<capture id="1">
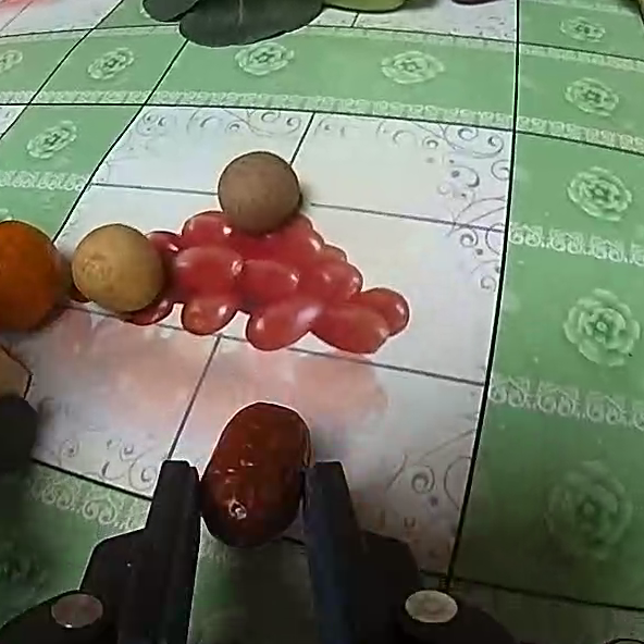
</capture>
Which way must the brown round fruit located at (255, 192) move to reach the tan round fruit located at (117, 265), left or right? Left.
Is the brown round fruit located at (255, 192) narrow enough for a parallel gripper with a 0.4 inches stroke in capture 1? No.
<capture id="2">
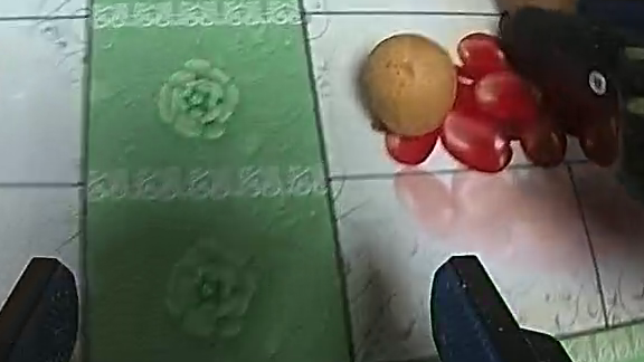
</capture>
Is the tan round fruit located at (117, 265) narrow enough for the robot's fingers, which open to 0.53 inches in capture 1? No.
